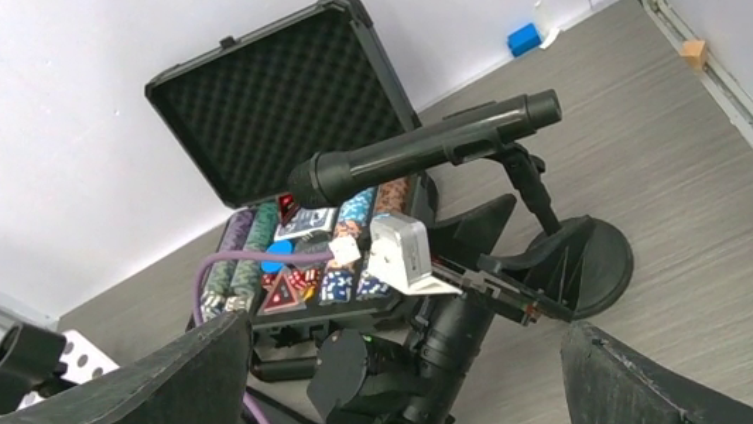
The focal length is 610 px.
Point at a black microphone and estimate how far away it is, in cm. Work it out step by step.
Location: (475, 132)
Edge pixels: (290, 190), (560, 111)
Span in pixels = √((560 − 290)² + (190 − 111)²) = 281 px
Real span ≈ 23.1 cm
Depth = focal length × real span ÷ span in pixels = 610 × 23.1 ÷ 281 = 50.1 cm
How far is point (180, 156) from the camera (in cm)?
92.4
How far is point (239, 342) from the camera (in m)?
0.145
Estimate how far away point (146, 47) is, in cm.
79.5
